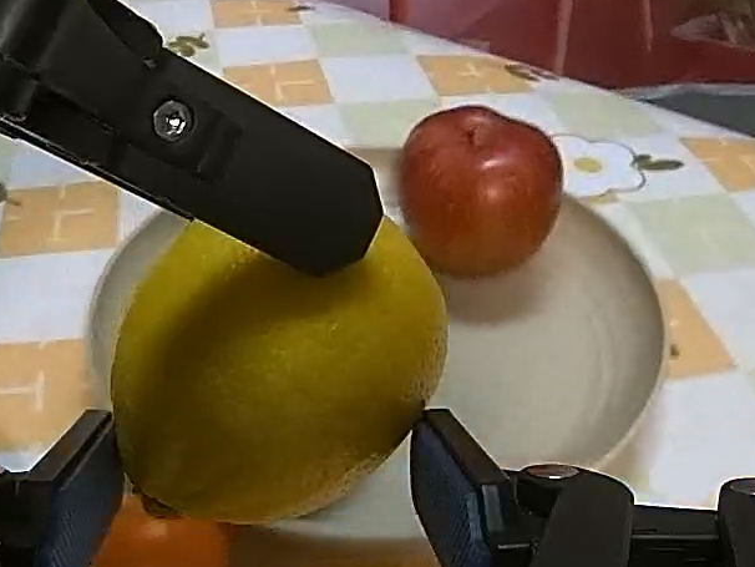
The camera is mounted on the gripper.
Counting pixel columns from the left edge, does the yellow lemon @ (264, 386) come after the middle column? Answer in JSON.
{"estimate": "no"}
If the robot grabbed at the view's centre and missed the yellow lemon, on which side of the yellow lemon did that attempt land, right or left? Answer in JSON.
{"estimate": "right"}
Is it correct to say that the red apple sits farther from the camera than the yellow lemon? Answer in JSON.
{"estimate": "yes"}
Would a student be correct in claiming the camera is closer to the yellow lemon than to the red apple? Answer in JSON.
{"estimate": "yes"}
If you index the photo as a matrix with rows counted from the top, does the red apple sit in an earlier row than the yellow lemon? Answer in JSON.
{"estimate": "yes"}
